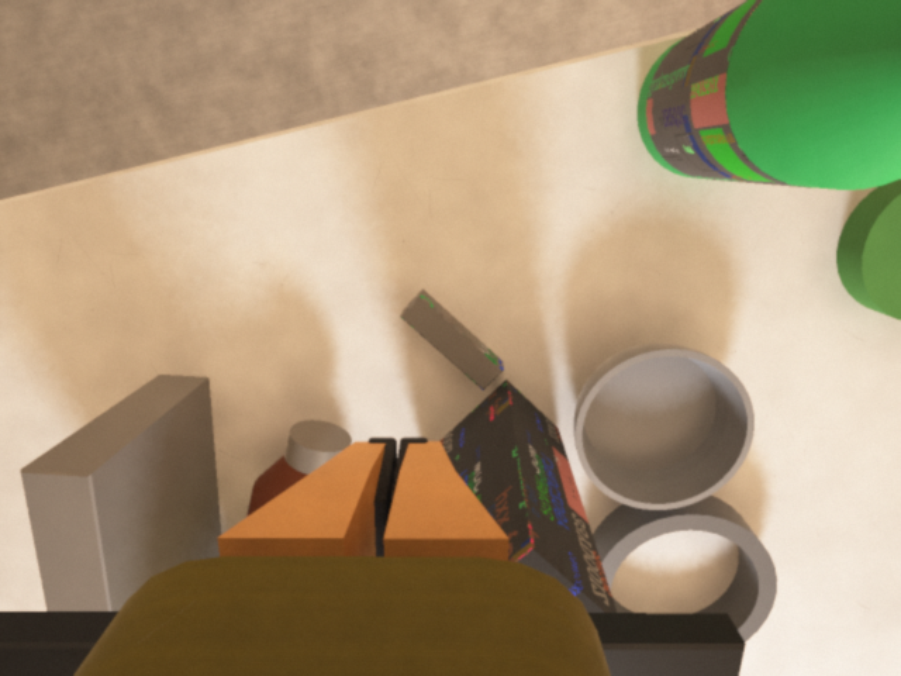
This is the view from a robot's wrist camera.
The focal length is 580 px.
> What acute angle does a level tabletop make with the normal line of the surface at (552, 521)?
0°
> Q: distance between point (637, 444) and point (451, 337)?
111 mm
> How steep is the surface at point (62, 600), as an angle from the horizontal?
0°
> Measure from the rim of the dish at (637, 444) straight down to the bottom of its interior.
24 mm
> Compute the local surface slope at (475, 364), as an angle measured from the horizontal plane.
0°
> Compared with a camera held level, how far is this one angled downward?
73°
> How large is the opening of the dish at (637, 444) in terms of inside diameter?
75 mm
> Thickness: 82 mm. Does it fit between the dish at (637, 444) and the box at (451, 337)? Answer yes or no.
No
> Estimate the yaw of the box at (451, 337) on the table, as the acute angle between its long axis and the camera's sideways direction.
43°
